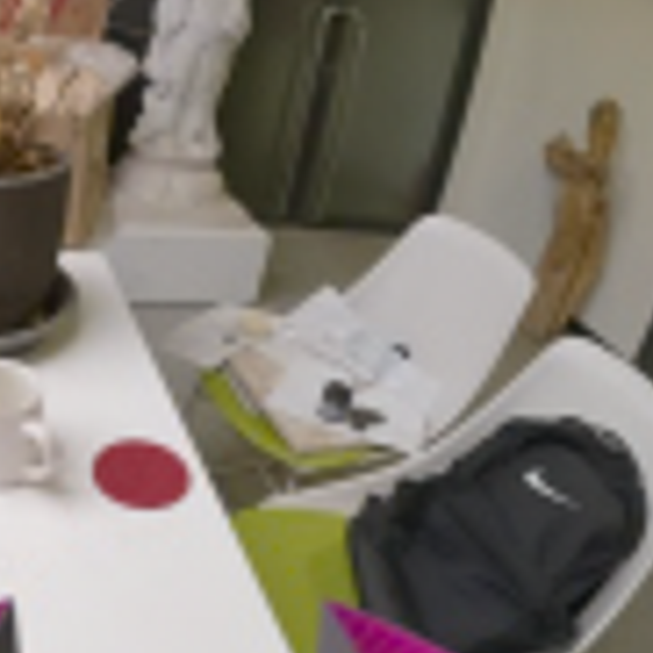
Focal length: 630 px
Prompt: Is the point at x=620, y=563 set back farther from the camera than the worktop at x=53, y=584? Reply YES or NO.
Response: YES

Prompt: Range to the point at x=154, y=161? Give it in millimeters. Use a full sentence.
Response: The camera sees the point at x=154, y=161 at a depth of 2383 millimeters.

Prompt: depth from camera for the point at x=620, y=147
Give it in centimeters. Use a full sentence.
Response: Along the camera's viewing axis, the point at x=620, y=147 is 316.5 centimeters out.

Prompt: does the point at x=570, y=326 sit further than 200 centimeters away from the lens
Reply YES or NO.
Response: YES

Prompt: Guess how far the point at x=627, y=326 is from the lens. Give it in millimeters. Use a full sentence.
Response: The range from the camera to the point at x=627, y=326 is 3245 millimeters.

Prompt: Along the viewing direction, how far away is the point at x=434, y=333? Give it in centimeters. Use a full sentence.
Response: The point at x=434, y=333 is at a depth of 140.5 centimeters.

